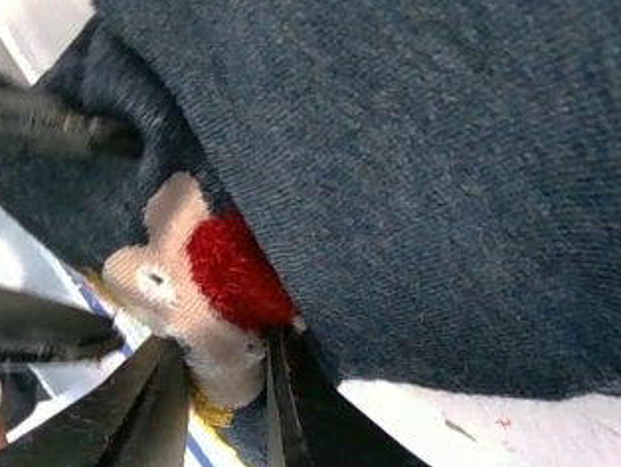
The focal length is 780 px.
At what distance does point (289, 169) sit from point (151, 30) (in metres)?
0.029

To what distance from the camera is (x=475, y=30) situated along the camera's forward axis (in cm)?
7.6

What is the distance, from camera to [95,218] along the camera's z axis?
0.125 m

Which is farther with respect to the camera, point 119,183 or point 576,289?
point 119,183

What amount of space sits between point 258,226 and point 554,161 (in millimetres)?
50

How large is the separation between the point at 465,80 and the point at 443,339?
37mm

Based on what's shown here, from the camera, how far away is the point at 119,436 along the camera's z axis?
90mm

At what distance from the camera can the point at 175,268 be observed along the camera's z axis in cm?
12.3

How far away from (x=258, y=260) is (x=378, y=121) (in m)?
0.039

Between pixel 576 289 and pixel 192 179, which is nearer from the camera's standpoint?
pixel 576 289

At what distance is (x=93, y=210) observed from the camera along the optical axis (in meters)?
0.125

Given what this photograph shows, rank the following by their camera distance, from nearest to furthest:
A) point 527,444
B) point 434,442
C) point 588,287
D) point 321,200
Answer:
point 588,287
point 321,200
point 527,444
point 434,442

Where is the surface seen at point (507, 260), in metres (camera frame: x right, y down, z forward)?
(0.022, 0.003, 0.089)

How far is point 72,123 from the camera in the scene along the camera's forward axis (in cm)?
11.1

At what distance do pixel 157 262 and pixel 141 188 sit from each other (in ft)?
0.040

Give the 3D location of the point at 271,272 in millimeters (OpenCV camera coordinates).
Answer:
(-6, 6, 123)

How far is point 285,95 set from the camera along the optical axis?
0.322ft

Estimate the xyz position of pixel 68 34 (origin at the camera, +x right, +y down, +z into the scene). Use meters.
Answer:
(-0.055, -0.045, 0.174)

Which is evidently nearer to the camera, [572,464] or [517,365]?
[517,365]

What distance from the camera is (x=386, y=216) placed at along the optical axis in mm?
97

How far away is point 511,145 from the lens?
3.15 inches

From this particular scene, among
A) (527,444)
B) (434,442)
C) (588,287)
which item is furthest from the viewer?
(434,442)
